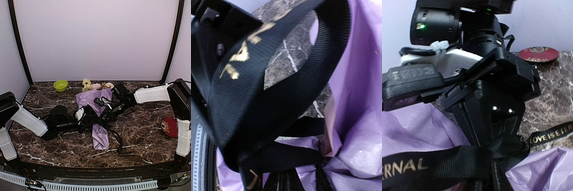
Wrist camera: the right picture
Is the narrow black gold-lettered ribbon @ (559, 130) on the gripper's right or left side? Measured against the claw, the narrow black gold-lettered ribbon @ (559, 130) lies right.
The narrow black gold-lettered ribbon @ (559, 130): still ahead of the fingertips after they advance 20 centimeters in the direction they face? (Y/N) N.
